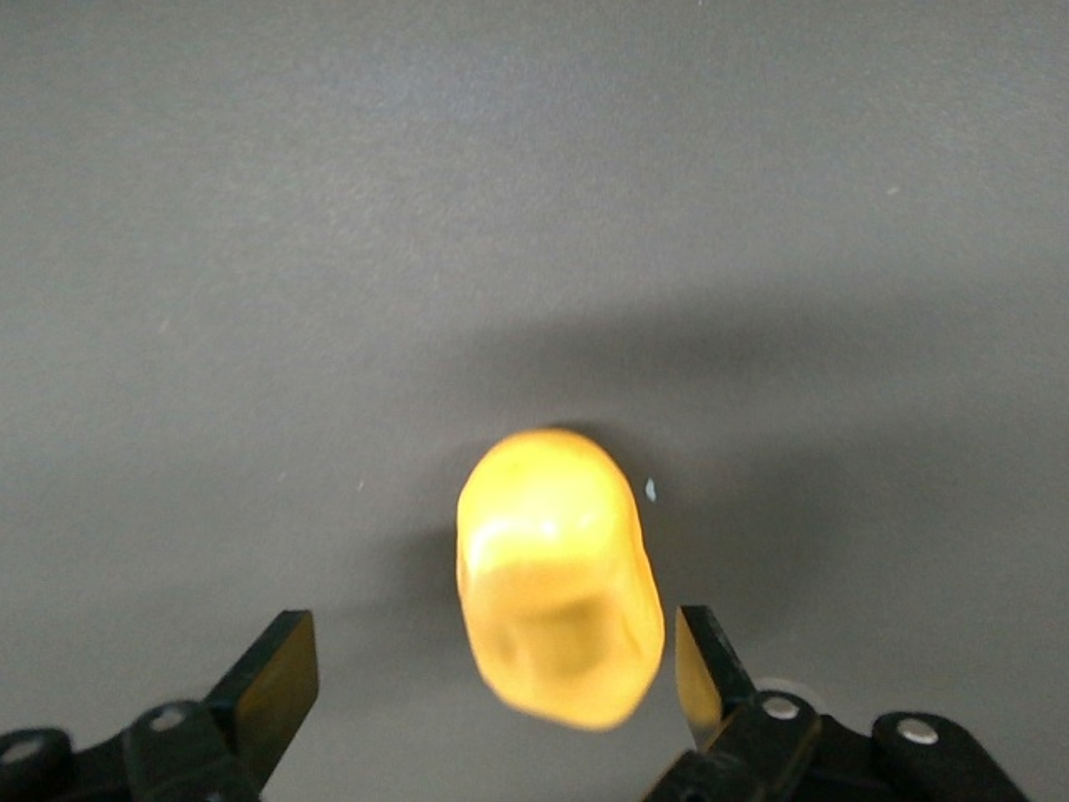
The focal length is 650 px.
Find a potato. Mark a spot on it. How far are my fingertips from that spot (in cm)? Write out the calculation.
Where the fingertips would meet: pixel (499, 653), depth ≈ 16.4 cm
Potato: pixel (558, 577), depth ≈ 16.7 cm
Forward = object depth − fingertip depth = 16.7 − 16.4 = 0.3 cm
Right of the fingertips ≈ 1.5 cm
Down from the fingertips ≈ -1.9 cm
Distance = √(forward² + right² + down²) = √(0.3² + 1.5² + (-1.9)²) = 2.4 cm
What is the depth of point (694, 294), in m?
0.20
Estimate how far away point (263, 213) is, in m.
0.20
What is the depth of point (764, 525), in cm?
22.0
